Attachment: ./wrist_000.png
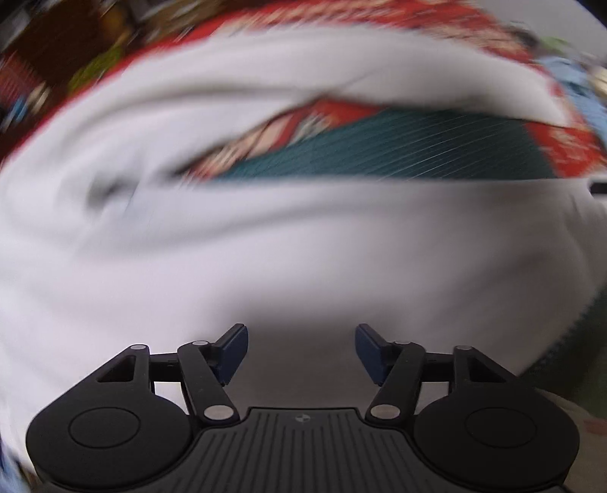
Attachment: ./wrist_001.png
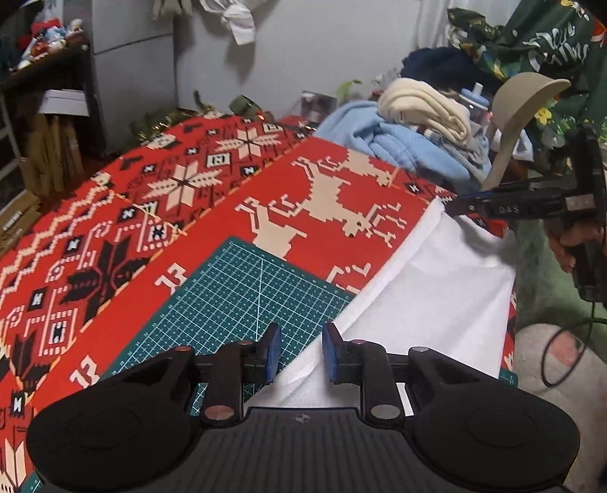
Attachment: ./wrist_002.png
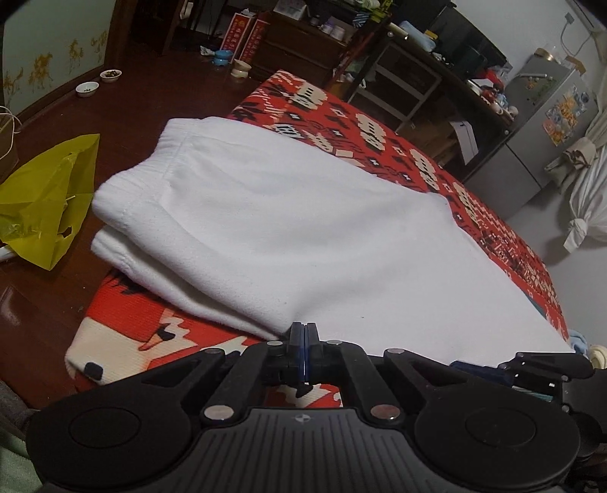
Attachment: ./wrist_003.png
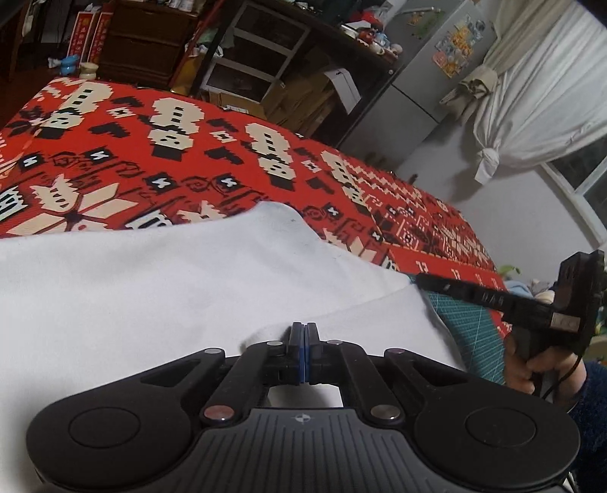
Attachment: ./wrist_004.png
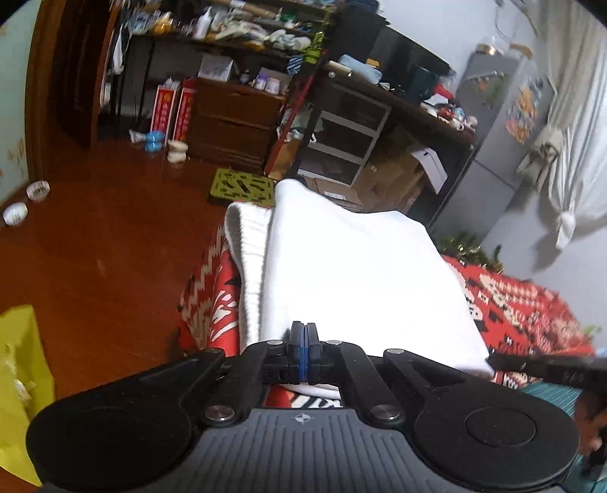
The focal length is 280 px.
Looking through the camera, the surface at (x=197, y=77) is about 1222 millimeters away.
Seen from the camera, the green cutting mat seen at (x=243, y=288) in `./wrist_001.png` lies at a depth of 223 millimeters.
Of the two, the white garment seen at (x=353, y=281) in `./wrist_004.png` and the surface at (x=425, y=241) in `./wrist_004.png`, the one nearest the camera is the white garment seen at (x=353, y=281) in `./wrist_004.png`.
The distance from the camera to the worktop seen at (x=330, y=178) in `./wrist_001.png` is 342 millimeters.
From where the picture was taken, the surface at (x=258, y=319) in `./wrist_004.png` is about 169 millimeters away.
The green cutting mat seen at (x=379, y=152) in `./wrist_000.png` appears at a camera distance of 222 millimeters.
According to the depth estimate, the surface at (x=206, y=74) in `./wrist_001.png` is 1263 millimeters from the camera.
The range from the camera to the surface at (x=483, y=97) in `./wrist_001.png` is 556 millimeters.
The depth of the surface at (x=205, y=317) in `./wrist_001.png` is 203 millimeters.
